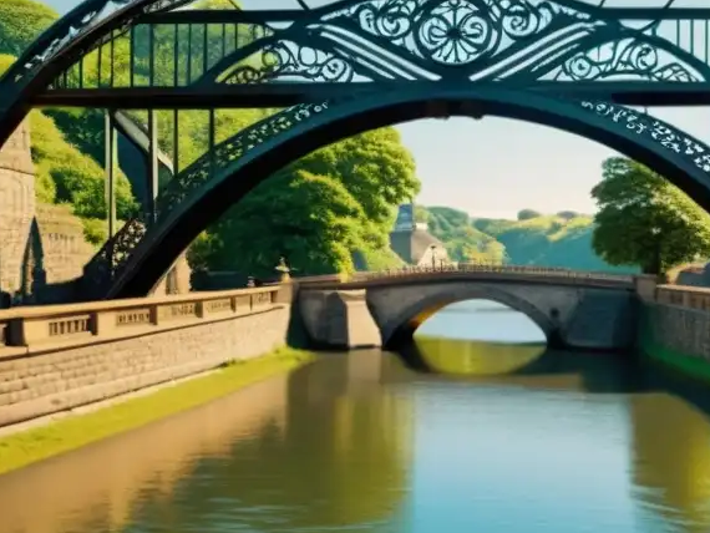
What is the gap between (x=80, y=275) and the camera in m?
42.0

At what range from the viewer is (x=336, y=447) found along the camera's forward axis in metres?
23.0

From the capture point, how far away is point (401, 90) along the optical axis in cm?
3548

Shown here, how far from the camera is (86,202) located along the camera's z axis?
201 ft

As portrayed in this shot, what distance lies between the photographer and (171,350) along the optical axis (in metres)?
30.5

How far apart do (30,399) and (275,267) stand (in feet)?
104

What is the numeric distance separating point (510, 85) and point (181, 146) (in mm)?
49858

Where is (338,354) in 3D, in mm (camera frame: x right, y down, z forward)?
(-734, 4055, 47044)

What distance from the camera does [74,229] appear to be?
43207 mm

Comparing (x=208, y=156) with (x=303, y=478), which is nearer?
(x=303, y=478)

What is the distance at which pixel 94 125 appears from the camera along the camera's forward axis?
75.1 m

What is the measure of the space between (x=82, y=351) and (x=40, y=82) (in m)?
13.9

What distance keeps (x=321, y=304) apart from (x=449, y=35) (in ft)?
56.5

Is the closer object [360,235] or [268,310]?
[268,310]

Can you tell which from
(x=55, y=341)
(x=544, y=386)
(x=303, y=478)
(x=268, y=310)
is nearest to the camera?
(x=303, y=478)

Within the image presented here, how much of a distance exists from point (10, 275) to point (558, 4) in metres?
21.4

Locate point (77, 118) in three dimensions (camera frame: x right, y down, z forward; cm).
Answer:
(-2018, -1088, 7523)

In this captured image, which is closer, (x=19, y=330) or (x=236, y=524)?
(x=236, y=524)

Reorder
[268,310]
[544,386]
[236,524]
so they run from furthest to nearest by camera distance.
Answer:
[268,310] → [544,386] → [236,524]

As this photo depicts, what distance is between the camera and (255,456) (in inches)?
846

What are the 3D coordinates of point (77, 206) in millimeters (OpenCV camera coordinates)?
(-16306, -3640, 61129)

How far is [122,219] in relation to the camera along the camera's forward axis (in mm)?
62443

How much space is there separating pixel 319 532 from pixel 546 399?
17164mm
